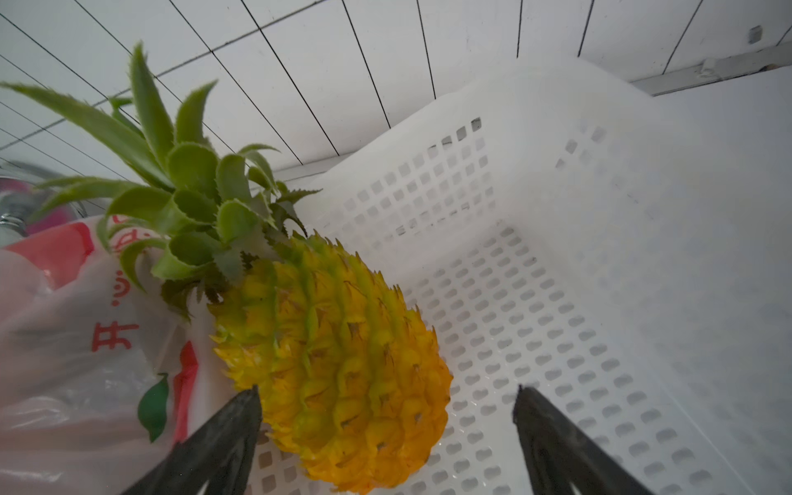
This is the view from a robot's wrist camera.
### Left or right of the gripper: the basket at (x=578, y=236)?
Right

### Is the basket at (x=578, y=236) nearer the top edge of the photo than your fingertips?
Yes

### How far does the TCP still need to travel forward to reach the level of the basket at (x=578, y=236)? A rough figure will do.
11 cm

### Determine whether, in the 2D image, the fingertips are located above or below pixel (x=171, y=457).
Above

